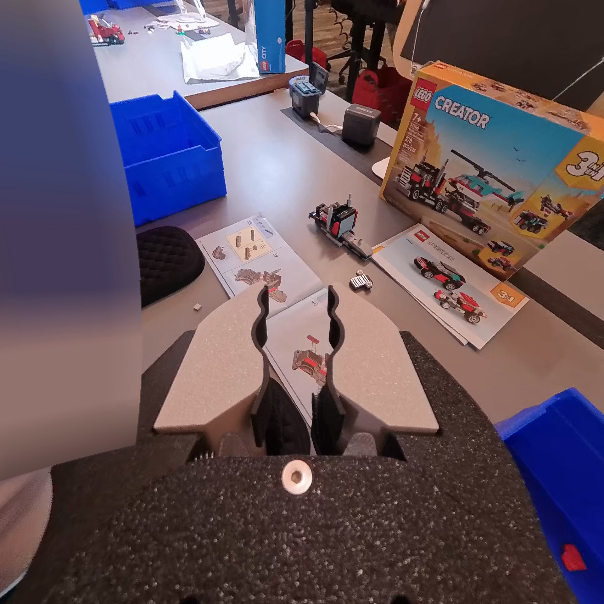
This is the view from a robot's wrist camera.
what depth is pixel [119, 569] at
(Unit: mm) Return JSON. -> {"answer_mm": 39}
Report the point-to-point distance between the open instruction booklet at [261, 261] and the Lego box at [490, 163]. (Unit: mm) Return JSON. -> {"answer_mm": 333}
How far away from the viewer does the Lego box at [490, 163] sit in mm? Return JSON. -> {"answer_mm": 321}
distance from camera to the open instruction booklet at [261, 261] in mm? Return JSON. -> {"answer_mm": 402}
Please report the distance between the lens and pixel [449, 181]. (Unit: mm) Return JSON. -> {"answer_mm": 372}
